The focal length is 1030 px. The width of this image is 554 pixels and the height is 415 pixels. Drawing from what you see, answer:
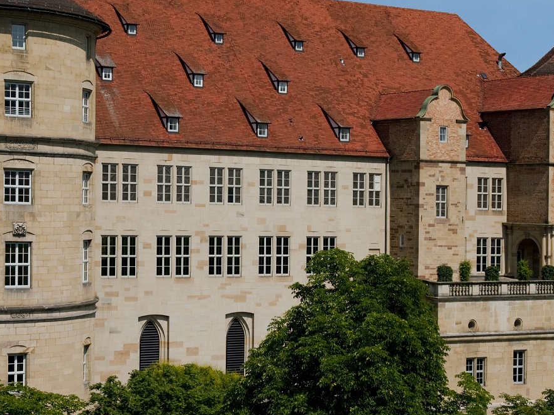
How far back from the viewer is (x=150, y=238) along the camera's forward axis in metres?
52.7

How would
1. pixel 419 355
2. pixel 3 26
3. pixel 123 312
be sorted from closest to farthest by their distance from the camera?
pixel 419 355 < pixel 3 26 < pixel 123 312

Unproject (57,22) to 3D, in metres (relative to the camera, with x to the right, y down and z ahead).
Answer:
(-9.39, -7.94, 43.81)

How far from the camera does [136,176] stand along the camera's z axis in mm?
52312

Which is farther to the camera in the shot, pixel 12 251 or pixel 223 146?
pixel 223 146

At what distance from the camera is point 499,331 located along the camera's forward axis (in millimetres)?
55236

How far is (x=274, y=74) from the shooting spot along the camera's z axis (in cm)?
5972

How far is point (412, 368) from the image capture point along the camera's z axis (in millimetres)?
31379

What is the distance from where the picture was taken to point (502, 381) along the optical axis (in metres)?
55.0

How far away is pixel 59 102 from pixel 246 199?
1438 centimetres

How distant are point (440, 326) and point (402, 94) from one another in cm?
1490

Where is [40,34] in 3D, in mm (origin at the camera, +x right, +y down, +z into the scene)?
(-10016, -7356, 43349)

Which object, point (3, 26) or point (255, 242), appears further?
point (255, 242)

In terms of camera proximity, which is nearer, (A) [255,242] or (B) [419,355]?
(B) [419,355]

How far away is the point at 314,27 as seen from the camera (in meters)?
65.0

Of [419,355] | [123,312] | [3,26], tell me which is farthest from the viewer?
[123,312]

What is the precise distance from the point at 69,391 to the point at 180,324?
32.6 ft

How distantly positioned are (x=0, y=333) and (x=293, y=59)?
2718 centimetres

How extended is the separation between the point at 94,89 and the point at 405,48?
25712mm

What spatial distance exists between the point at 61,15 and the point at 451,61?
31.6m

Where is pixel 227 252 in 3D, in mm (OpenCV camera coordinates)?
(-2656, 2378, 55079)

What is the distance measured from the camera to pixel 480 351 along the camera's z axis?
54.8 m

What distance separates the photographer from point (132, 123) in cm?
5256
